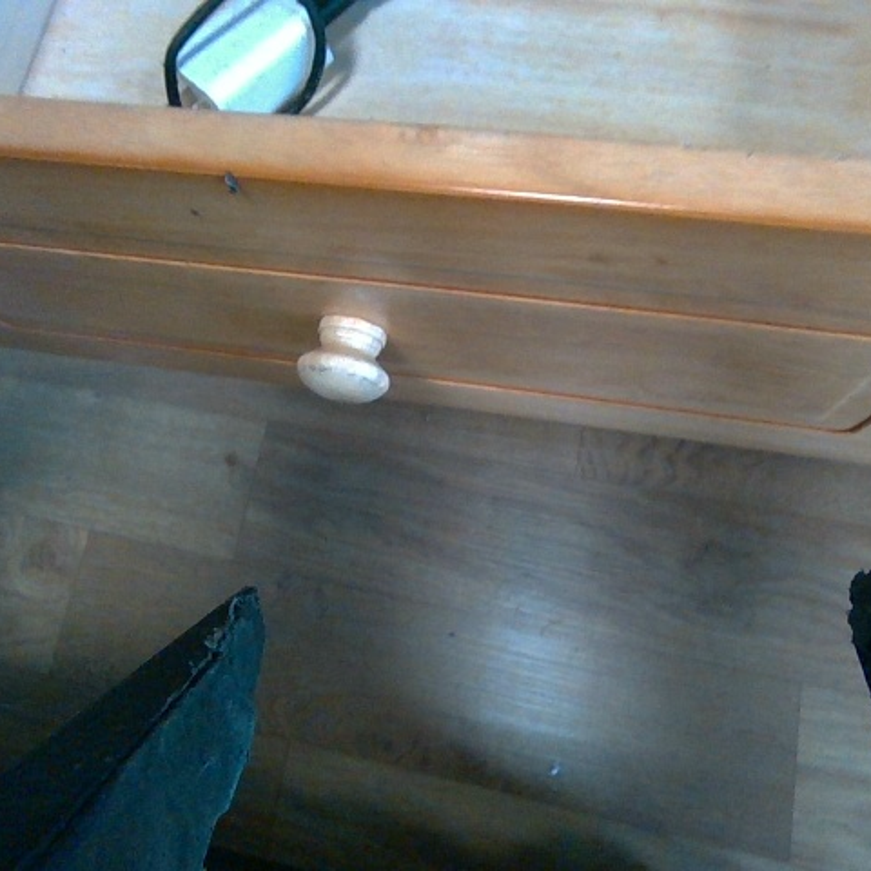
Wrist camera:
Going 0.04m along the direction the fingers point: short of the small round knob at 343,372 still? yes
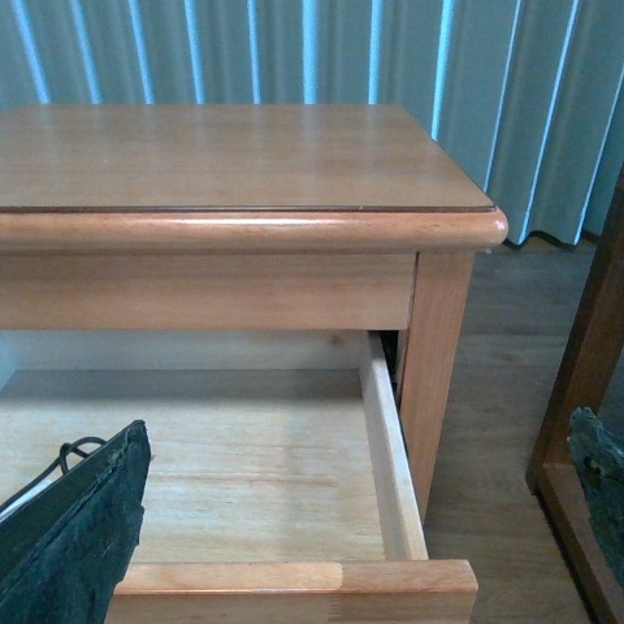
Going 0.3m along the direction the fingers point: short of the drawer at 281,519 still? no
